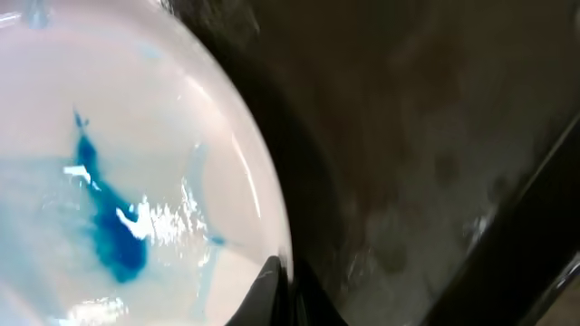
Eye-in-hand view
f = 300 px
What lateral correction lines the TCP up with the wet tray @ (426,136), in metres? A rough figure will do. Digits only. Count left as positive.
-0.04
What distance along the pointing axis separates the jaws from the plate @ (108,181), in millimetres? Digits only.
17
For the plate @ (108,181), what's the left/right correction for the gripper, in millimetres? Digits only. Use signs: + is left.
62
